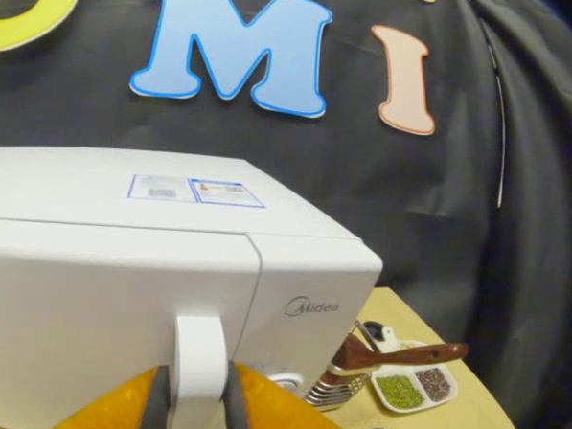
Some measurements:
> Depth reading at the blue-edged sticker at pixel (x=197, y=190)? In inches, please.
~8.1 inches
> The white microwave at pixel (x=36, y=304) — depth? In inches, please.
~3.7 inches
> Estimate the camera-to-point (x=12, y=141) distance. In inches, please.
~13.3 inches
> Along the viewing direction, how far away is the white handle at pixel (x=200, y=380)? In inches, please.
~4.0 inches
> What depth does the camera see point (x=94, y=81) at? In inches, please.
~14.9 inches
